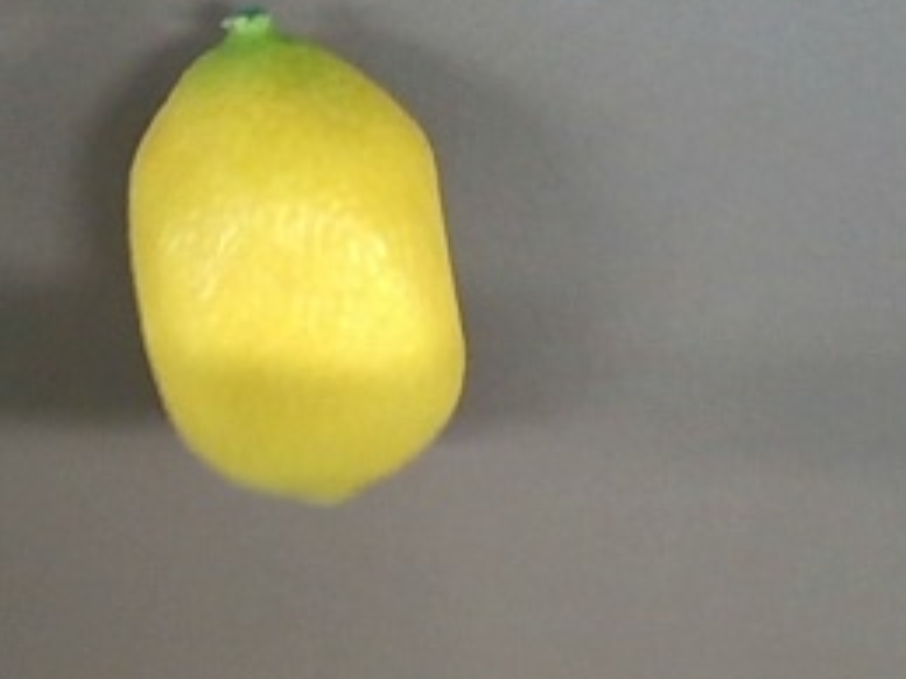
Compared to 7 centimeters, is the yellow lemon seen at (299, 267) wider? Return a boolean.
False
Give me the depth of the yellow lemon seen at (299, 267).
22.7 centimeters
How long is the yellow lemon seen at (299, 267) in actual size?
9.3 centimeters
